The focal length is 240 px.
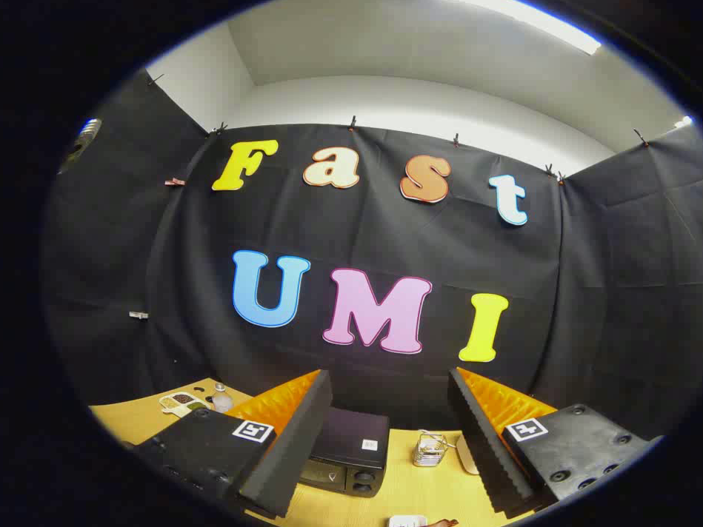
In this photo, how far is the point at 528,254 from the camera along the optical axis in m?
0.758

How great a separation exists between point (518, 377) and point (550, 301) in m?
0.375

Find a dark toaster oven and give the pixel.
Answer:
(351, 456)

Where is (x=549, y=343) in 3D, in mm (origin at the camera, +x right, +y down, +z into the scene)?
(762, 362, 665)

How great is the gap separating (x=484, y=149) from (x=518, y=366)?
43.06 inches

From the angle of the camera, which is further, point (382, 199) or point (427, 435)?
point (382, 199)

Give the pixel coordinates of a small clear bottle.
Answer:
(221,397)

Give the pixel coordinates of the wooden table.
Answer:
(419, 485)

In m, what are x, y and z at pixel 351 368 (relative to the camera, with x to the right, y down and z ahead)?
(-0.011, 0.412, 0.765)

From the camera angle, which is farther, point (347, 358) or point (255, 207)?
point (255, 207)

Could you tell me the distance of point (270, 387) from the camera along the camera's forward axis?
2.583 ft

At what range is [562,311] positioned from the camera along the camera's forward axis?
66.0 cm

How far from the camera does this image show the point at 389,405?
71.7 centimetres

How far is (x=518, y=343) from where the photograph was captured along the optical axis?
69.8 centimetres

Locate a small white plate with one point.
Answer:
(406,522)

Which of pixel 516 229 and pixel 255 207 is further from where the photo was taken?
pixel 255 207

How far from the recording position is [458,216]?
2.704 feet

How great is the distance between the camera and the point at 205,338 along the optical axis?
848 millimetres

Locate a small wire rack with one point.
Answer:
(431, 449)

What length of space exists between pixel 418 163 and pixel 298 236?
0.579 meters

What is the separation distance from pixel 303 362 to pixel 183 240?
0.827 metres

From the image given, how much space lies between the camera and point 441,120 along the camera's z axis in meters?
0.942
